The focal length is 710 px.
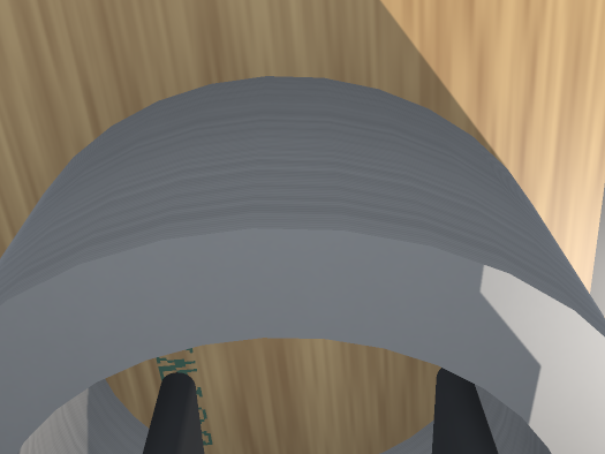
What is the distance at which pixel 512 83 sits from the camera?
11.2 cm

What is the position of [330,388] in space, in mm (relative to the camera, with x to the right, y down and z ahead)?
(6, 33, 144)

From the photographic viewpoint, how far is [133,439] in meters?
0.142

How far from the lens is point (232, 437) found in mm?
150

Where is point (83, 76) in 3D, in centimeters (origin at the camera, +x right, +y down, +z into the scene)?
(-3.4, -2.4, 11.1)

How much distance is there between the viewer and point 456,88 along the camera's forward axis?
11.2 cm

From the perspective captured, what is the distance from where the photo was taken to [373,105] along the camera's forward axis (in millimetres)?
105

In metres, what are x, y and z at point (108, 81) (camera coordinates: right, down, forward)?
(-0.030, -0.023, 0.111)

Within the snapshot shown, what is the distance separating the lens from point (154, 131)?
0.100m

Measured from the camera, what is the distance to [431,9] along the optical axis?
0.348ft

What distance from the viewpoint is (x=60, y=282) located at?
0.237 feet

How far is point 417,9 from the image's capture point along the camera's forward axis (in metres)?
0.106
